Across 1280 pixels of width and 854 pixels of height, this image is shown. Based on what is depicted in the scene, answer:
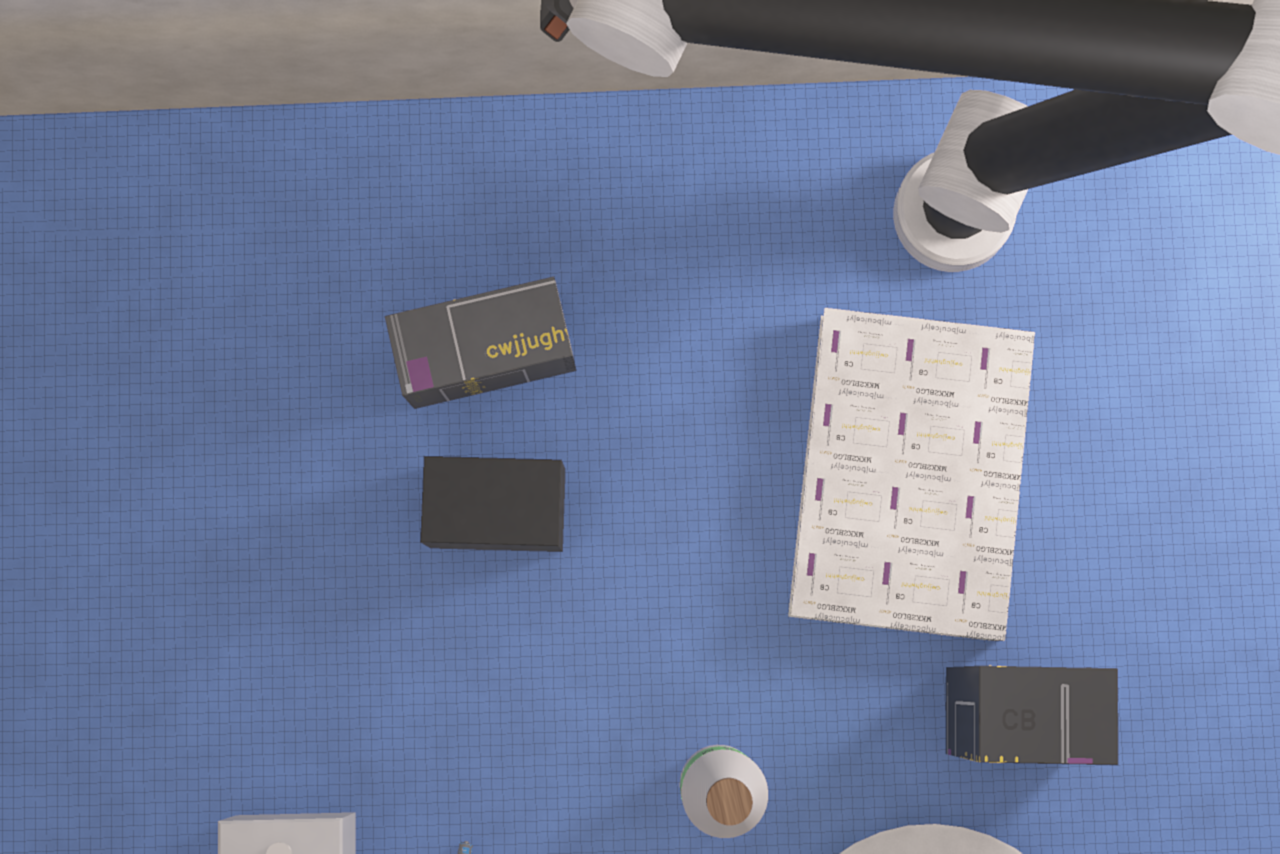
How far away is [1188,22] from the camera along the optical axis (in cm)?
106.3

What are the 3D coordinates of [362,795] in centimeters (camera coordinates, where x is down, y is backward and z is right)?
(28.1, -156.5, -21.2)

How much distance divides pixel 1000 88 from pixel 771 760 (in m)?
0.559

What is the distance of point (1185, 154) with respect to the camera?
5.319 feet

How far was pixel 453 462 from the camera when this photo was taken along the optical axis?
60.00 inches

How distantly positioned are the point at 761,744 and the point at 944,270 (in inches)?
15.53

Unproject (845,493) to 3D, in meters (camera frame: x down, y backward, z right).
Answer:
(0.050, -1.556, 0.156)

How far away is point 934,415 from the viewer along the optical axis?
156.2cm

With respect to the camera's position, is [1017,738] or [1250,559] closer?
[1017,738]

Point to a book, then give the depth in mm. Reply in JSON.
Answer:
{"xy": [912, 475], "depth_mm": 1557}

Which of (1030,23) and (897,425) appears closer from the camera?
(1030,23)

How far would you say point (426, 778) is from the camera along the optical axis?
1566 millimetres

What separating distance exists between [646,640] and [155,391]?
430 millimetres

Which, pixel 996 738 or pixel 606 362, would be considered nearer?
pixel 996 738

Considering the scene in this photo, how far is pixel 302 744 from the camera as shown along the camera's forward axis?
1.570 meters

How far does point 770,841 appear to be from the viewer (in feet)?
5.112

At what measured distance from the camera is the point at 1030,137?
1316mm

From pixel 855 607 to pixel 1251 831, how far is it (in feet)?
1.137
